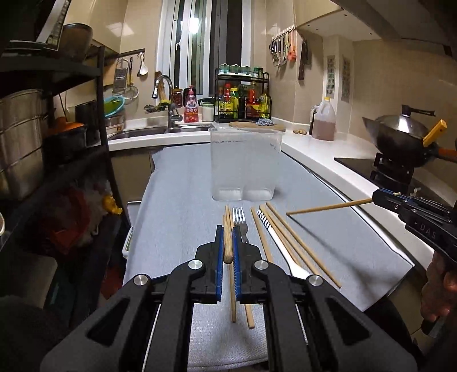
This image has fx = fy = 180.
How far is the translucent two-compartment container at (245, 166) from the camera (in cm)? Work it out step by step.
Physical size ~ 14.9 cm
Opposite edges: (211, 161), (279, 162)
Size in the image = sqrt((279 - 211)**2 + (162 - 161)**2) = 68 px
Depth = focal length * physical size / size in the image = 180 * 14.9 / 68 = 39.4 cm
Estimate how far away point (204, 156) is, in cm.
65.4
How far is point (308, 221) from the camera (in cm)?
32.6
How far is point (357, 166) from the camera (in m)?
0.468
